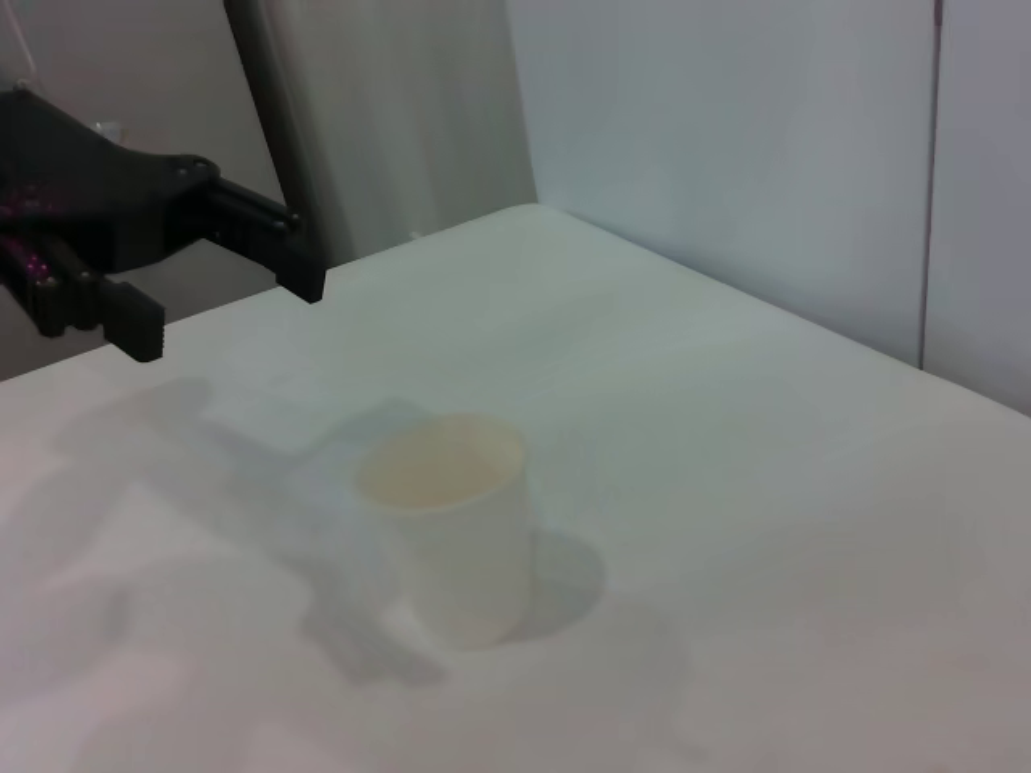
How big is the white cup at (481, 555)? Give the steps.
Physical size ≈ 9.6 cm
Opposite edges: (421, 426), (515, 627)
Size in pixels = √((515 − 421)² + (627 − 426)²) = 222 px
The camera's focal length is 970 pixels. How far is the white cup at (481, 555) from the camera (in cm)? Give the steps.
Depth = focal length × physical size ÷ size in pixels = 970 × 9.6 ÷ 222 = 41.9 cm
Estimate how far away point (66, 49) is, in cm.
186.3
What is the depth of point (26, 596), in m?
0.50
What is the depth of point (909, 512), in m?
0.46
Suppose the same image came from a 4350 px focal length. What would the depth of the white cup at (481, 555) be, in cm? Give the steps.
Depth = focal length × physical size ÷ size in pixels = 4350 × 9.6 ÷ 222 = 188.1 cm
